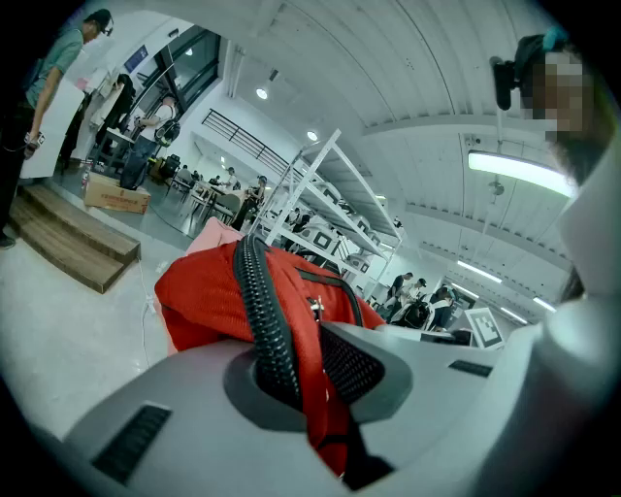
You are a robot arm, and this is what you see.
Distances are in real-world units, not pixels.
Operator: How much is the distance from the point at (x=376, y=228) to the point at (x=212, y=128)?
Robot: Roughly 6.64 m.
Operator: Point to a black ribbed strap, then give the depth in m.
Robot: (x=257, y=302), 0.08 m
